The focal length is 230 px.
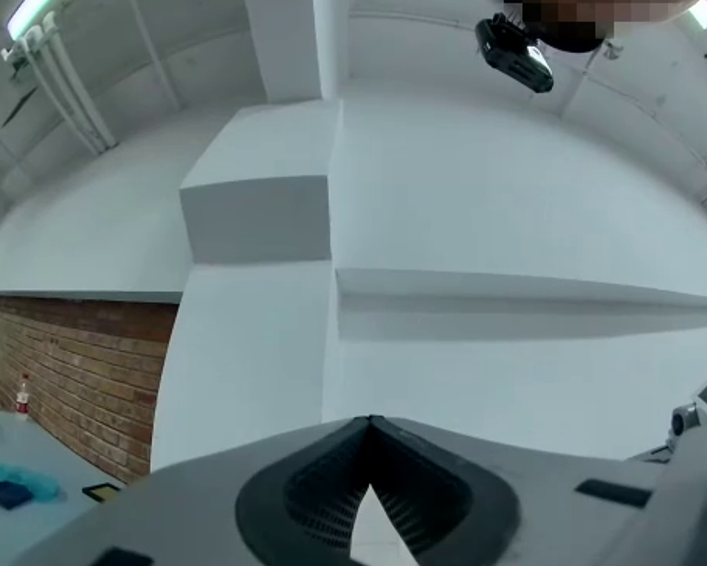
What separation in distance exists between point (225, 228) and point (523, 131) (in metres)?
1.575

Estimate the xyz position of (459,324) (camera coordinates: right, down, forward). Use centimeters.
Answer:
(33.0, 12.7, 67.8)

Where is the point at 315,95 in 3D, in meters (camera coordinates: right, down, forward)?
(-0.147, -0.710, 0.762)

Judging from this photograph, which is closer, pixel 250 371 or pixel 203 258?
pixel 250 371

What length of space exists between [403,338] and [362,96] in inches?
53.48

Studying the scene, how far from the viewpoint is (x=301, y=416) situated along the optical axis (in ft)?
1.320

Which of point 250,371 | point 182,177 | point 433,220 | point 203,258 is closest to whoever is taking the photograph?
point 250,371

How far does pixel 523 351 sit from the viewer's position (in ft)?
2.046

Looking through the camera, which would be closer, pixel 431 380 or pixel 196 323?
pixel 196 323

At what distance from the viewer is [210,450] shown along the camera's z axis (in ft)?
1.211

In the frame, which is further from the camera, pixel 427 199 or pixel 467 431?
pixel 427 199

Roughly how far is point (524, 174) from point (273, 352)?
3.745 feet

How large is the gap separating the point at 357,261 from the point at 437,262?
21.3 centimetres

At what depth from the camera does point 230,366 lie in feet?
1.500

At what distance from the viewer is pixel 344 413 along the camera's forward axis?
1.864 ft

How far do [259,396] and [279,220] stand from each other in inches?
15.68

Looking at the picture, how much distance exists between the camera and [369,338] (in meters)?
0.669

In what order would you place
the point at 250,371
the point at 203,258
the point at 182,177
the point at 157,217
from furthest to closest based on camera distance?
the point at 182,177, the point at 157,217, the point at 203,258, the point at 250,371

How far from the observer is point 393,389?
594 mm

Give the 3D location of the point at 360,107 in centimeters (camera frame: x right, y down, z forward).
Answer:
(2.9, -93.1, 109.9)

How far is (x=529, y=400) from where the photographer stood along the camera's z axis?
547 mm

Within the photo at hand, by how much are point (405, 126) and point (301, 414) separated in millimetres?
1194

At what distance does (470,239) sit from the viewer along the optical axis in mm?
638
